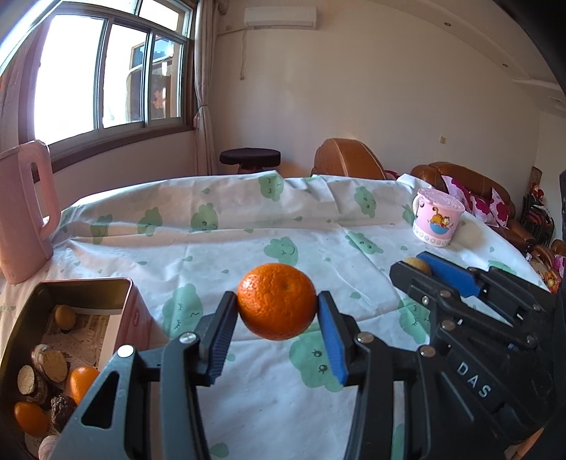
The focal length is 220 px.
farther of point x=221, y=70 and point x=126, y=167:
point x=221, y=70
point x=114, y=116 camera depth:
39 inches
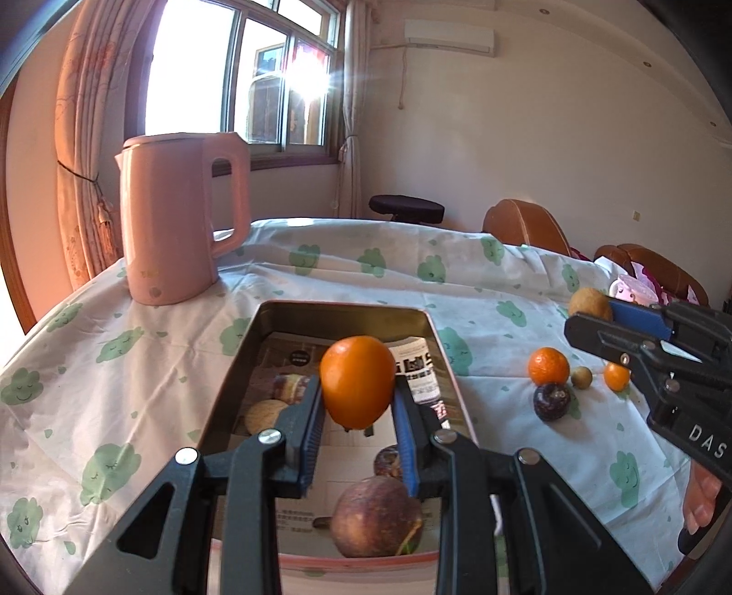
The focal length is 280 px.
farther of point x=186, y=110 and point x=507, y=263:
point x=186, y=110
point x=495, y=462 camera depth:
3 inches
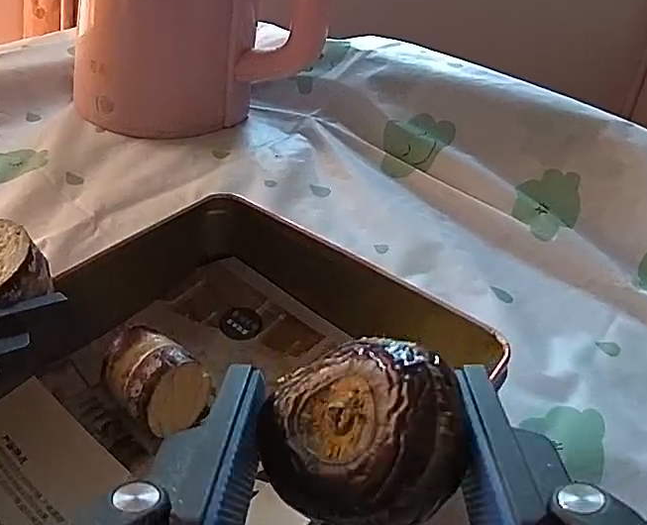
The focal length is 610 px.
farther of point x=57, y=120 and point x=140, y=509:
point x=57, y=120
point x=439, y=222 camera depth:
14 inches
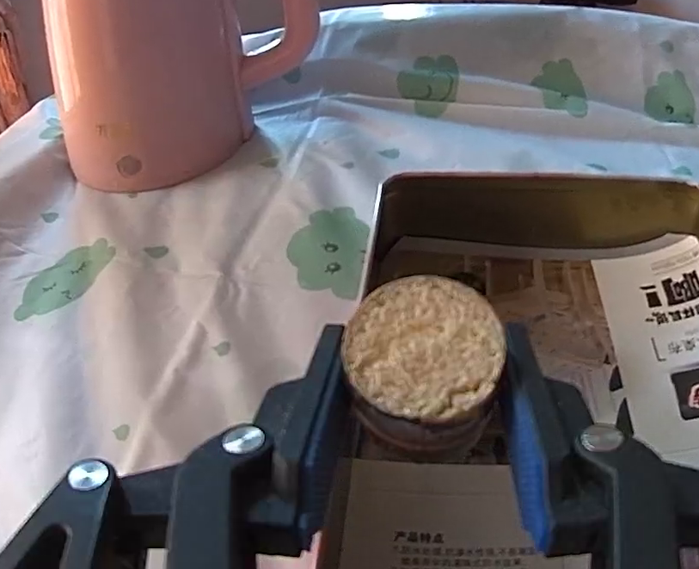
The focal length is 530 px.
farther of point x=696, y=392 and point x=62, y=415:
point x=62, y=415
point x=625, y=245 camera depth:
9 inches
